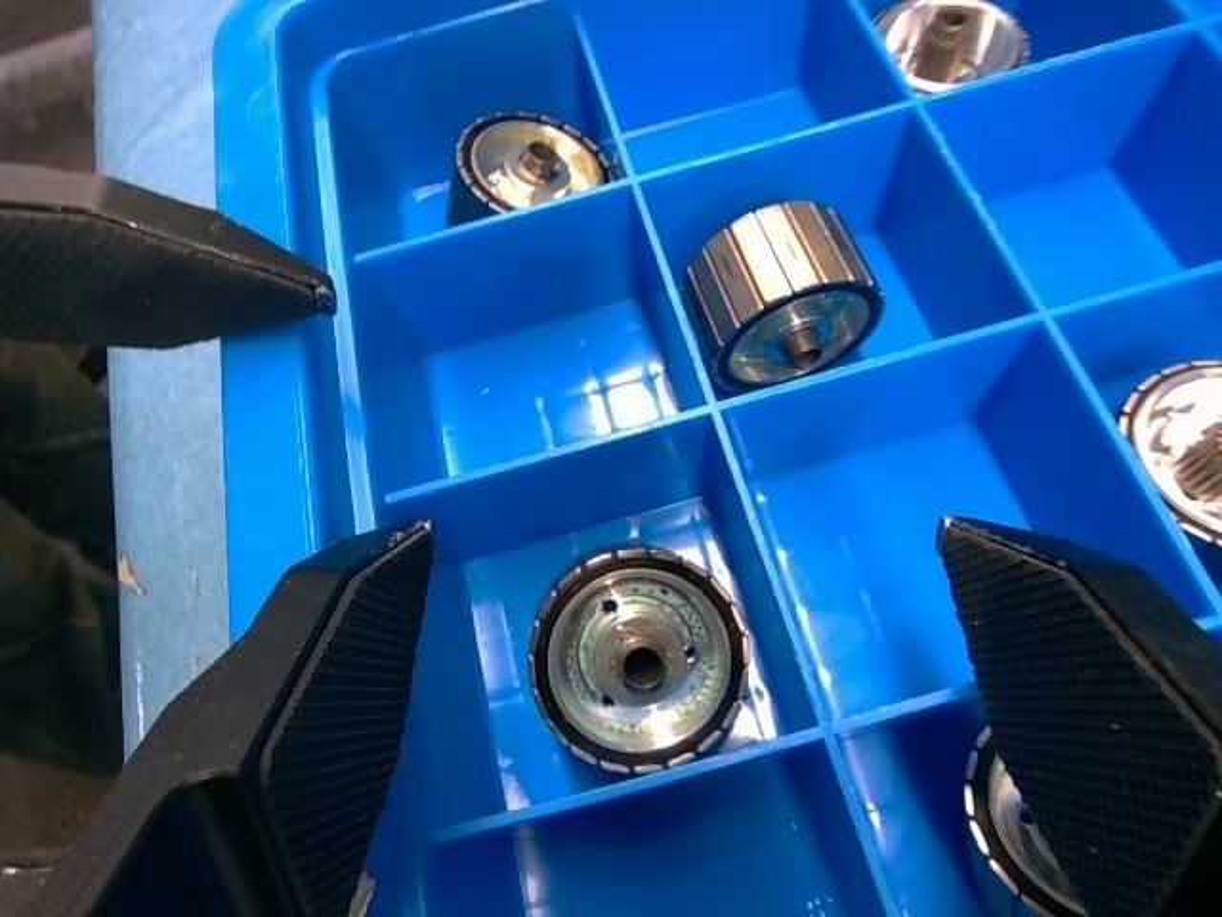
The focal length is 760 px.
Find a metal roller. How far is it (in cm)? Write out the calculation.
Location: (520, 161)
Endpoints: (455, 175), (590, 141)
Apparent span = √((590 - 455)² + (175 - 141)²) = 139 px
Real span ≈ 3.0 cm
Depth = focal length × real span / apparent span = 760 × 3.0 / 139 = 16.4 cm
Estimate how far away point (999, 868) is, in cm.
10.3
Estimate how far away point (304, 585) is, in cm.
7.6
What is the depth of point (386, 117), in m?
0.165
